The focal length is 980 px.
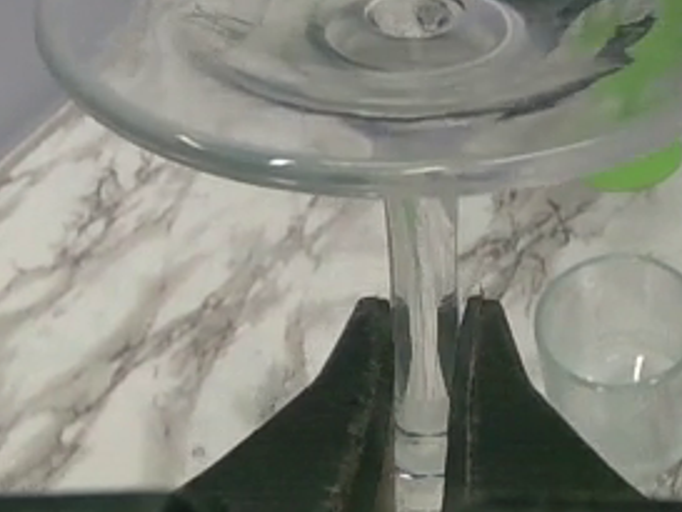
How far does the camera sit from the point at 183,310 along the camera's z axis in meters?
0.601

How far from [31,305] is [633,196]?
37.5 centimetres

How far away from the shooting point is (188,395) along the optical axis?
0.558 m

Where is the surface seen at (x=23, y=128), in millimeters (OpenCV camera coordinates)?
(-233, -96, 763)

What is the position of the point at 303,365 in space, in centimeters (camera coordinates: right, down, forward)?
(-1.9, 6.0, 55.1)

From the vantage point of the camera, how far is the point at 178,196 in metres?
0.674

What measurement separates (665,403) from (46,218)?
18.18 inches

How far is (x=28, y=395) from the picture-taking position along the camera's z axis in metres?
0.588

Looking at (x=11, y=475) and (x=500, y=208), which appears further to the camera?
(x=500, y=208)

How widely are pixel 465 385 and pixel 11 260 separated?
605 millimetres

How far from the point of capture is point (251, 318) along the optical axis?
0.584 meters

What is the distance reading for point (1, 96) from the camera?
2.441ft

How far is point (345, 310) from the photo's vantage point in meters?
0.568

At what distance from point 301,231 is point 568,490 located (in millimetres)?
546

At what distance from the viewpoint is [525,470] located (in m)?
0.084
